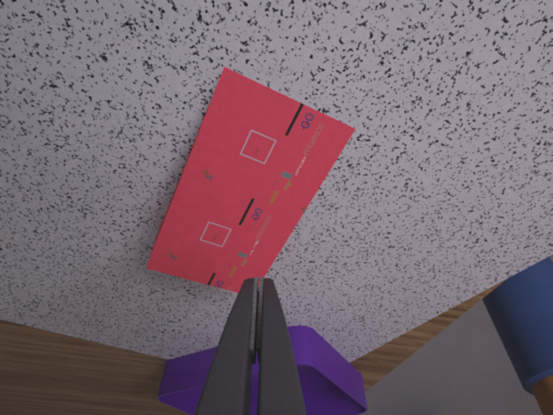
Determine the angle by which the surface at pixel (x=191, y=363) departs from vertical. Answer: 0°
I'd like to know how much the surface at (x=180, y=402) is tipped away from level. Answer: 90°
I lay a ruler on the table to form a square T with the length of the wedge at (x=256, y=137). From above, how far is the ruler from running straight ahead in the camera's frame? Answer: 63°
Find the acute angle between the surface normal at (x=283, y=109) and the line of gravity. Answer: 12°
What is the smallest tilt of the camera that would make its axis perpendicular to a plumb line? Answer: 46°
